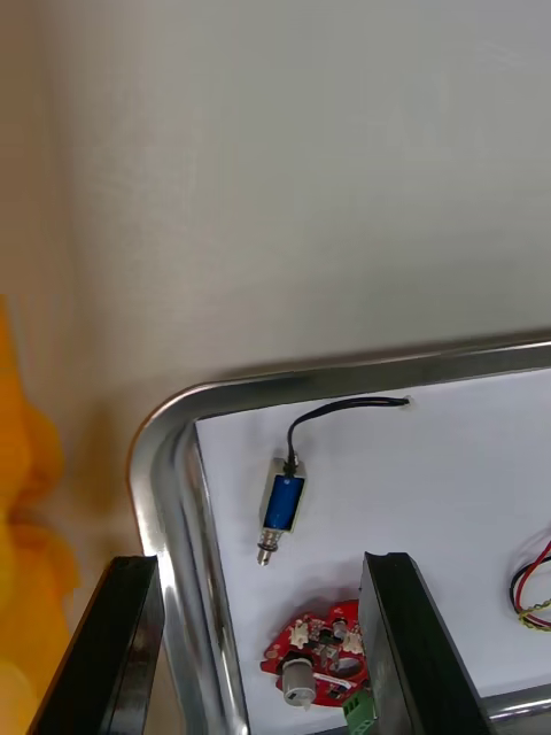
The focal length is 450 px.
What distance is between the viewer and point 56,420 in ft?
0.622

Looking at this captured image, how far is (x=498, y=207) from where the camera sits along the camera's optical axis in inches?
7.19

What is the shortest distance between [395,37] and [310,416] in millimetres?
149

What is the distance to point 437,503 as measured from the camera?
0.724 feet

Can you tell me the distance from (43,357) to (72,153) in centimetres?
7.9

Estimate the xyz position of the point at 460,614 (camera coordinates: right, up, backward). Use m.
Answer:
(0.108, -0.142, -0.245)

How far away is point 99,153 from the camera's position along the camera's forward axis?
0.162 metres

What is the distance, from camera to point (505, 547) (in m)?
0.234

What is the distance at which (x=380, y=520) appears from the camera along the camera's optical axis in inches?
8.66

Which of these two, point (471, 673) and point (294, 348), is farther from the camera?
point (471, 673)

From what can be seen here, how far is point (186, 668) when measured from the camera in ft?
0.652

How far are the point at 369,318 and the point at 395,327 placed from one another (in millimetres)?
13

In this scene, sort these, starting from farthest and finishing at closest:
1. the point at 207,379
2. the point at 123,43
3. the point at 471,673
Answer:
the point at 471,673 > the point at 207,379 > the point at 123,43

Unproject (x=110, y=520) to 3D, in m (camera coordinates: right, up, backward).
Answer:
(-0.071, -0.076, -0.206)

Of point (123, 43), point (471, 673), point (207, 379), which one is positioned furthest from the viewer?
point (471, 673)

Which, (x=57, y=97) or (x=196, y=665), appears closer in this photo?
(x=57, y=97)

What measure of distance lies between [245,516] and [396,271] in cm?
12.9

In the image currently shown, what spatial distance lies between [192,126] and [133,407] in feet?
0.369

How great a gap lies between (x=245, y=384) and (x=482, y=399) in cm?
11.6

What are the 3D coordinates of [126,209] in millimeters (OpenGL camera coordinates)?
(-52, 55, -168)

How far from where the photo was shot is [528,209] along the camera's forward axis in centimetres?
18.4

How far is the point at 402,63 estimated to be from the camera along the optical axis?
0.536 ft
